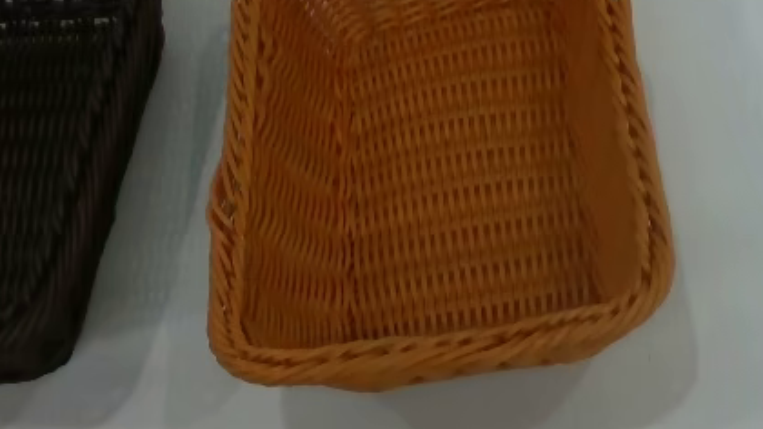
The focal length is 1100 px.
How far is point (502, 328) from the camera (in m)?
0.46
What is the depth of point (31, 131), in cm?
65.6
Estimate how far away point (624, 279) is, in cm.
47.8
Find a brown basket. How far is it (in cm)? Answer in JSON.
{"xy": [427, 115], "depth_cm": 60.8}
